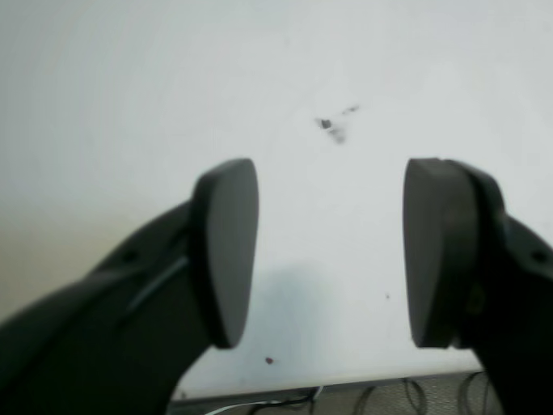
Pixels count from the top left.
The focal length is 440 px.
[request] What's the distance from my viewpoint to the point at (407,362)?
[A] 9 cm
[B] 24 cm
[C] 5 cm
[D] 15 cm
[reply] D
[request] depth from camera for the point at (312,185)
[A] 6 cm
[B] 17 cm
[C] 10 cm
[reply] B
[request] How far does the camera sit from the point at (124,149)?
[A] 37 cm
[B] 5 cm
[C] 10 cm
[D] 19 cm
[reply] D
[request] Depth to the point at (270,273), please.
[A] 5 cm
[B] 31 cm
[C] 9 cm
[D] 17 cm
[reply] D
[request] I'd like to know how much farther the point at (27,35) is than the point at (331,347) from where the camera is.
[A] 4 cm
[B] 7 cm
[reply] B
